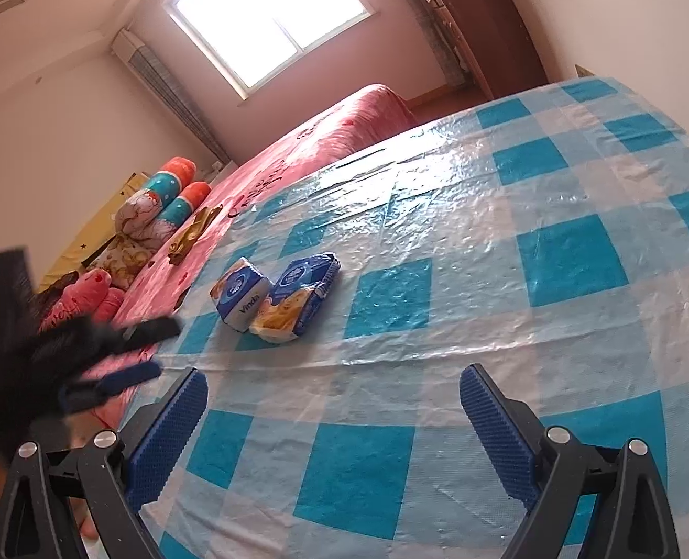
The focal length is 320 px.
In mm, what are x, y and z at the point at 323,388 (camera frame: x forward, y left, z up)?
(183, 12, -64)

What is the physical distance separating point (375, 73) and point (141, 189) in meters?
1.991

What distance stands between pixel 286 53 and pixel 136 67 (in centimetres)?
159.3

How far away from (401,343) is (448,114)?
2.156 meters

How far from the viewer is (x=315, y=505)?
0.431ft

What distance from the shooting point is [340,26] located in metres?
1.990

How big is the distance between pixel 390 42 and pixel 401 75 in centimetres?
29.7

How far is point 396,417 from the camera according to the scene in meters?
0.146

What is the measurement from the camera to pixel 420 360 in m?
0.160

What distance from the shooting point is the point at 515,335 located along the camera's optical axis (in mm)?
138

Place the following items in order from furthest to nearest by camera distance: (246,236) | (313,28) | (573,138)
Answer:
(313,28)
(246,236)
(573,138)

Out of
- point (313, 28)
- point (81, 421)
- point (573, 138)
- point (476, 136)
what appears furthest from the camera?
point (313, 28)

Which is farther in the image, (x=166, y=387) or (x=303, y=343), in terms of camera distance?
(x=166, y=387)

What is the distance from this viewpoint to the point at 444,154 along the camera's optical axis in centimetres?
28.8

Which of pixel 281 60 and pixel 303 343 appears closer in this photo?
pixel 303 343

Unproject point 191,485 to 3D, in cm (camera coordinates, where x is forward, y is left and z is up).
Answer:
(17.8, 10.9, -14.9)

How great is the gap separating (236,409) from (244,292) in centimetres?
10.1

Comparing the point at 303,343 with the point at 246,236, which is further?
the point at 246,236

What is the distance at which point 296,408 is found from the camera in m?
0.183

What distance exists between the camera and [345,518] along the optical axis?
119mm

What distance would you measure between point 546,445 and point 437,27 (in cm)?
260.0

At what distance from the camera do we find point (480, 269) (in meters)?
0.177

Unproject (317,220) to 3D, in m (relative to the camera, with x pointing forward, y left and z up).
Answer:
(0.343, 0.029, 0.063)
